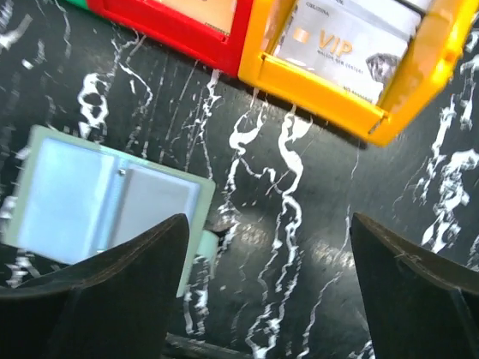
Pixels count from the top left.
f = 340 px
For the silver card near (349,47) to end up at the red bin near (170,30), does it shift right or left?
left
In relation to the red bin near (170,30), is the orange bin near (426,65) right or left in the image?
right
